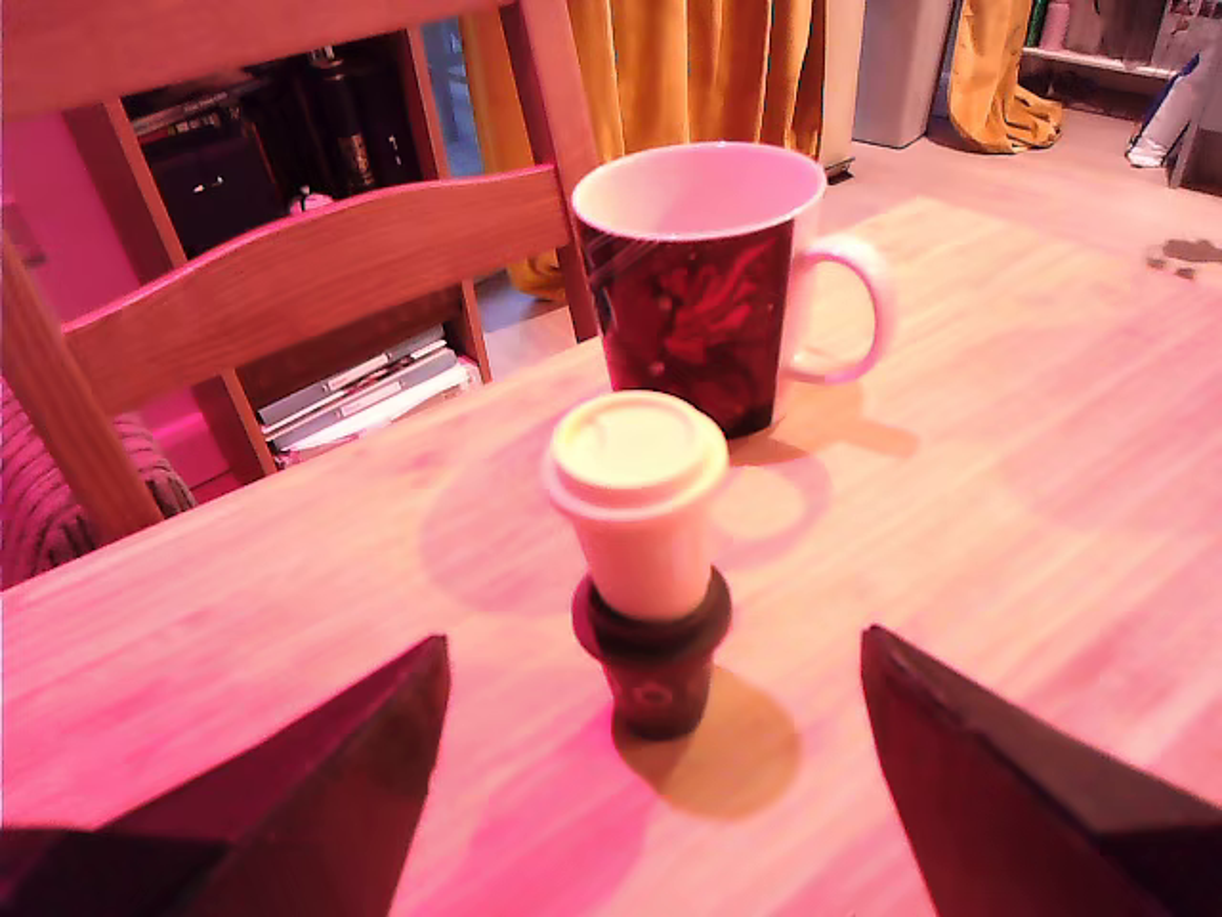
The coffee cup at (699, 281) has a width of 0.089m.
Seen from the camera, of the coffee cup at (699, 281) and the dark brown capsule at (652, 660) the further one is the coffee cup.
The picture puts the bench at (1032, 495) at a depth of 0.267m.
